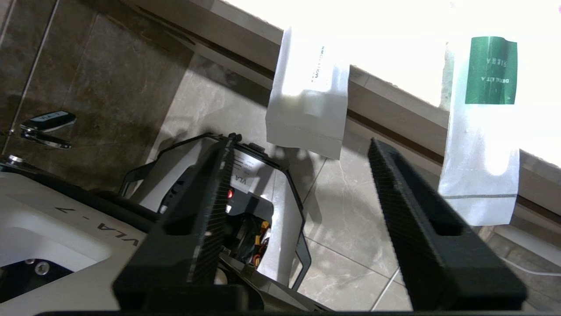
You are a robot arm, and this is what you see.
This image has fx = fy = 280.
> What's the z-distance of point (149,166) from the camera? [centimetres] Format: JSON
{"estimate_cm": 81}
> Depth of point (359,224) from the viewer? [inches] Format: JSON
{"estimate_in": 40}
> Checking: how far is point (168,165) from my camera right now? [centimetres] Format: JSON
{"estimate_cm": 79}
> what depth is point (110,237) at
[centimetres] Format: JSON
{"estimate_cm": 19}
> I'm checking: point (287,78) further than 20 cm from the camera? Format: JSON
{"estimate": false}
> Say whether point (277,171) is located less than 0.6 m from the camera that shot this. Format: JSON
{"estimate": false}
